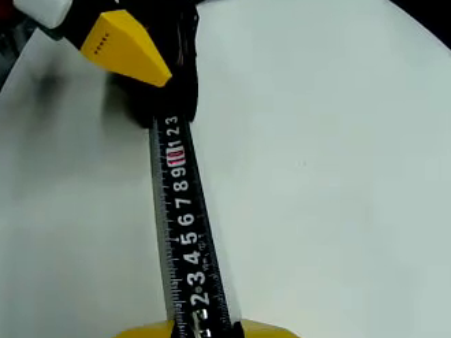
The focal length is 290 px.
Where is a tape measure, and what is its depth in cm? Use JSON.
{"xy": [189, 260], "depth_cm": 13.0}
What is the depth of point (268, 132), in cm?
18.7
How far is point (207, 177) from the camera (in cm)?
16.9
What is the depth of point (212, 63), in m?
0.229
